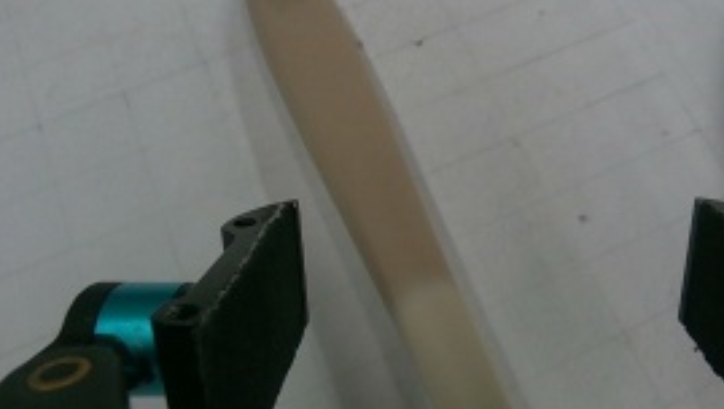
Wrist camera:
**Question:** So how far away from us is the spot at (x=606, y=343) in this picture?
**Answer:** 13.6 cm

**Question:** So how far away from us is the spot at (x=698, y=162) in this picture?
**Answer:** 14.9 cm

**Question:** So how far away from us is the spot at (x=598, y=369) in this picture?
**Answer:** 13.4 cm

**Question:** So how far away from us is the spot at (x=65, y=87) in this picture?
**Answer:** 17.8 cm

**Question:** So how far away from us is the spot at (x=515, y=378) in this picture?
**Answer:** 13.6 cm

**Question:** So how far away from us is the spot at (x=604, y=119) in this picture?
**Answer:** 15.6 cm

